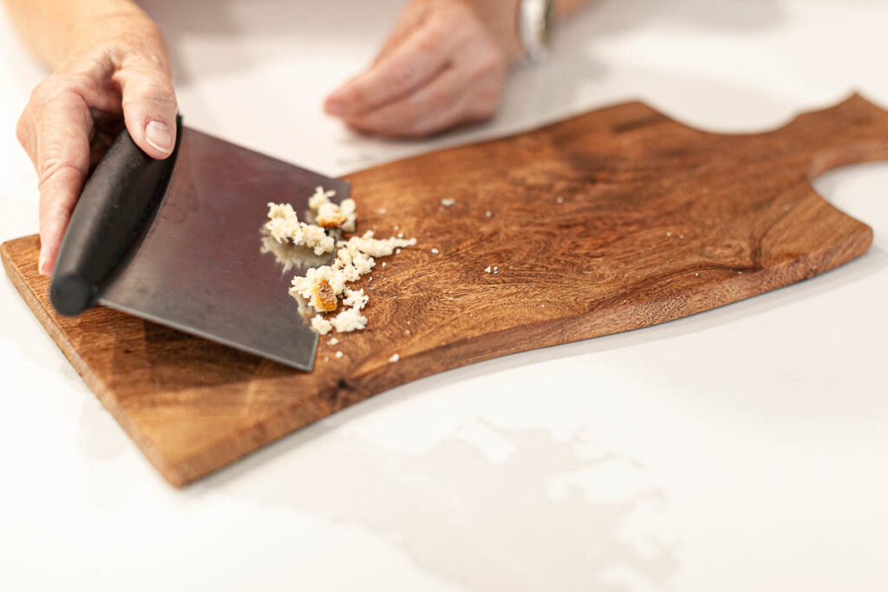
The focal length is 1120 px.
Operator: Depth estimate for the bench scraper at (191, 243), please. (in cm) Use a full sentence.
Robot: The depth of the bench scraper at (191, 243) is 50.0 cm.
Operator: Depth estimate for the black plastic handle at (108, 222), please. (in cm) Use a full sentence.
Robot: The depth of the black plastic handle at (108, 222) is 47.2 cm.
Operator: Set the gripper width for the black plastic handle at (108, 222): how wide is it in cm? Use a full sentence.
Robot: The black plastic handle at (108, 222) is approximately 2.9 cm in width.
